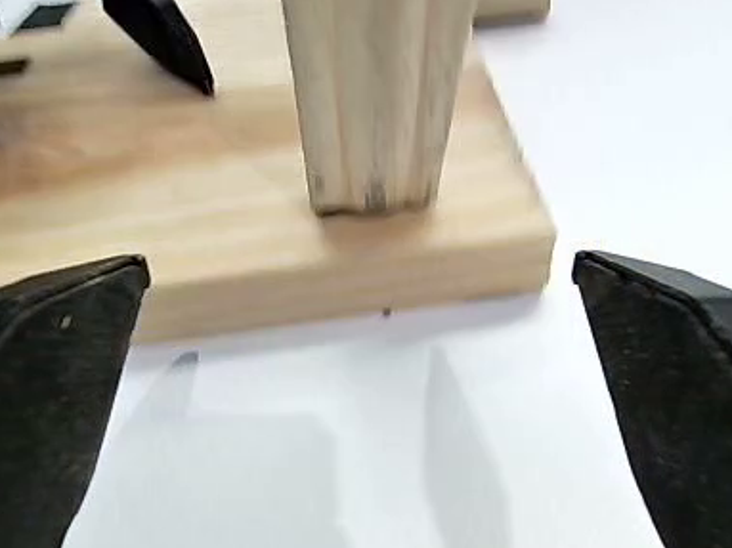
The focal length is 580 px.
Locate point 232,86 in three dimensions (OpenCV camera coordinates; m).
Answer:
(-0.050, -0.070, 0.210)

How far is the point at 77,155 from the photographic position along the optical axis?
0.19 metres

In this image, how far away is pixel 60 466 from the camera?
0.07 meters

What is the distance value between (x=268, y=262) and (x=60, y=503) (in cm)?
9.3

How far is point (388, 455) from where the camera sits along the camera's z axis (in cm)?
14.9

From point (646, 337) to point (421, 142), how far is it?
8.4cm

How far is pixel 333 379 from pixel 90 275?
3.49 inches

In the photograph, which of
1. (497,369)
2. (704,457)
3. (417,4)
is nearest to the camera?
(704,457)

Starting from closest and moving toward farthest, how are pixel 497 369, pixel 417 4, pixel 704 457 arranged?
pixel 704 457
pixel 417 4
pixel 497 369

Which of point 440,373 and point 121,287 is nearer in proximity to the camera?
point 121,287

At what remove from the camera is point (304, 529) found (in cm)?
14.0

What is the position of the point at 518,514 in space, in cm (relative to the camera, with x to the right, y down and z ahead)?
(3.5, 5.5, 13.9)

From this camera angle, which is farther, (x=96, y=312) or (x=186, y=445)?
(x=186, y=445)

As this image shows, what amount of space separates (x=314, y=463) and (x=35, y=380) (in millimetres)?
91

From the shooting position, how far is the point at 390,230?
0.17m

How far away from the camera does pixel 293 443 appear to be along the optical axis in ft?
0.50

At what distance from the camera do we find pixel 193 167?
0.606 feet

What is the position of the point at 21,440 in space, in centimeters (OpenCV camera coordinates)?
(-4.0, 1.9, 6.6)

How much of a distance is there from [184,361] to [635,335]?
0.412 feet

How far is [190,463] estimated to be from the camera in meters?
0.15

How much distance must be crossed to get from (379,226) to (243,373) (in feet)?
0.19

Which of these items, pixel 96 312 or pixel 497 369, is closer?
pixel 96 312

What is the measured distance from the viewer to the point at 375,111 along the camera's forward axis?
0.14 meters
